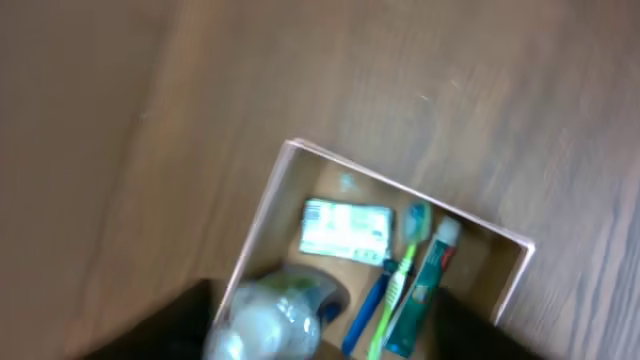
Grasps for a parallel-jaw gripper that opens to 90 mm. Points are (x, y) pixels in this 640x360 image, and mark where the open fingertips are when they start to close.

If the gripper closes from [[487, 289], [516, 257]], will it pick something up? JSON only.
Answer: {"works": false, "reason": "too_narrow"}

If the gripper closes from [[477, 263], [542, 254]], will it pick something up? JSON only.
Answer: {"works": true}

